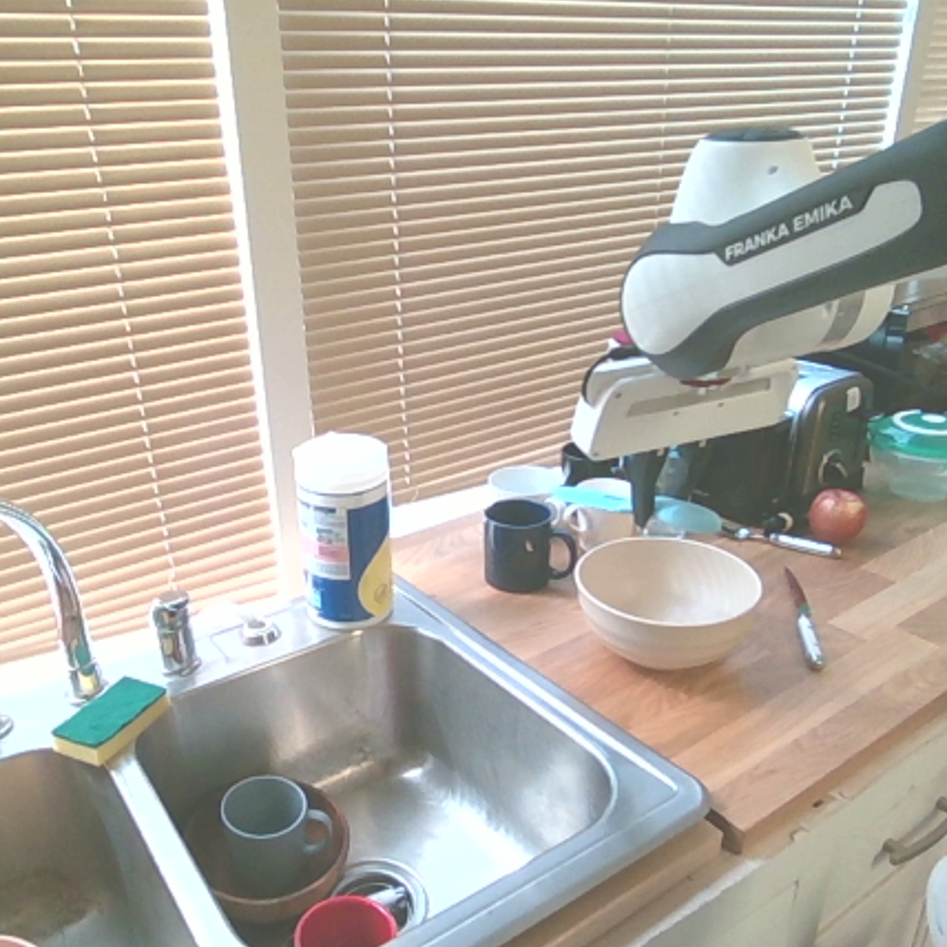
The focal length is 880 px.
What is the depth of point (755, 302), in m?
0.506
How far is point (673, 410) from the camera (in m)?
0.743
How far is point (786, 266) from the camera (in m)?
0.485
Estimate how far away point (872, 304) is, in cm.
57.8
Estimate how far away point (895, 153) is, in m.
0.425
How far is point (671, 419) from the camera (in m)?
0.748
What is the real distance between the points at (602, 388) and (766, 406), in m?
0.168
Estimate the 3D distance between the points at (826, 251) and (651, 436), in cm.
30.0
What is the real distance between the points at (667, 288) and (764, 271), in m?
0.069
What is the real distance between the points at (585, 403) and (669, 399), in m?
0.071
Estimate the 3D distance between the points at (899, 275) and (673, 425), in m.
0.313
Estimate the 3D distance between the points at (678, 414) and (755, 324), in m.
0.230
